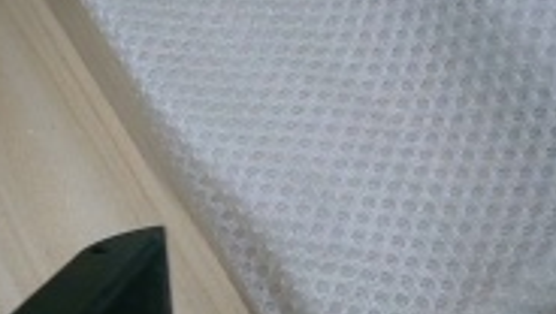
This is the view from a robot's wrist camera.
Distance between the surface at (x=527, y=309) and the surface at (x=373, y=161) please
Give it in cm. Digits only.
4.4

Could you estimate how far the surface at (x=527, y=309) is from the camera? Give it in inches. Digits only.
4.6

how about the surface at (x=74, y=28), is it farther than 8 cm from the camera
yep

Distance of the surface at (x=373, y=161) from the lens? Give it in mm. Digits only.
138

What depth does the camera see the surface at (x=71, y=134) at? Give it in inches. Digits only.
6.6

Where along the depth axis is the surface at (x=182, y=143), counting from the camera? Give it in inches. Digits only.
6.0

